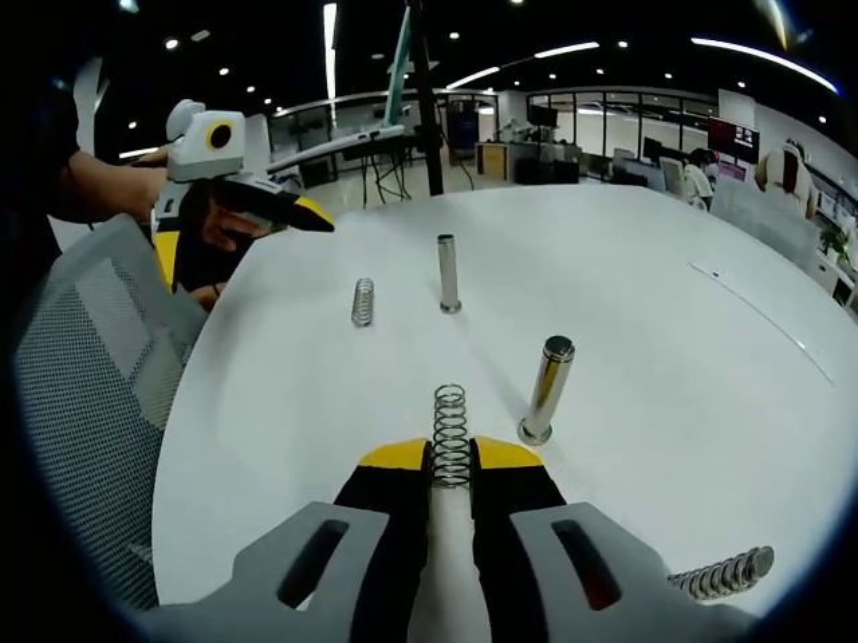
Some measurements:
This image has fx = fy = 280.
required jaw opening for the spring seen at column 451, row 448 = 1.6 centimetres
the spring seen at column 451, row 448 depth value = 12.0 centimetres
